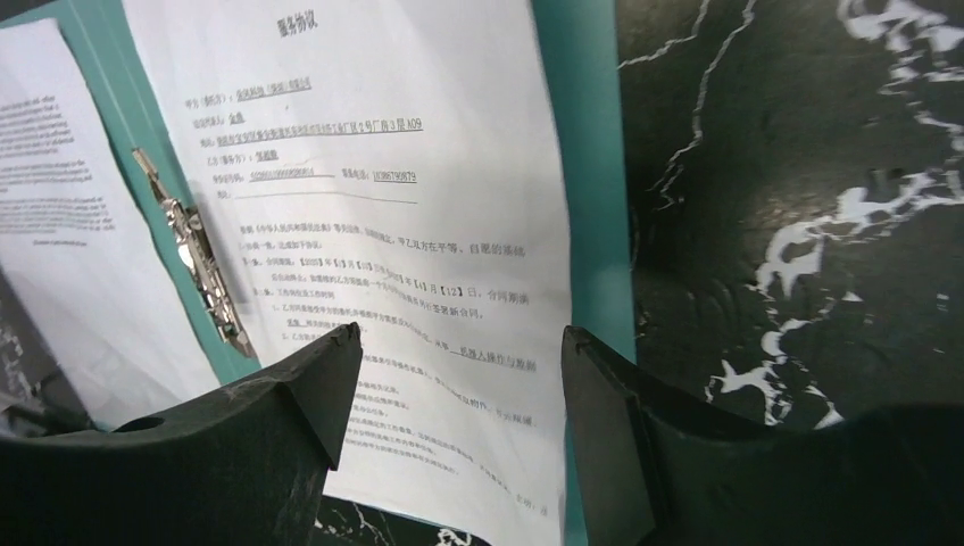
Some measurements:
Still short of the sheet near (85, 272) after the jaws advance 0.064m straight ahead? Write 1 for yes and 0 for no.
1
find the forward offset of the metal clip lever from the fingertips along the gripper's axis
Report lengths in m. Just the number.
0.11
Please say whether the sheet near (85, 272) lies to the right of the robot's hand. Write 1 for yes and 0 for no.
0
so is the metal clip lever left of the tool tip or what
Write 1 for yes and 0 for no.
1
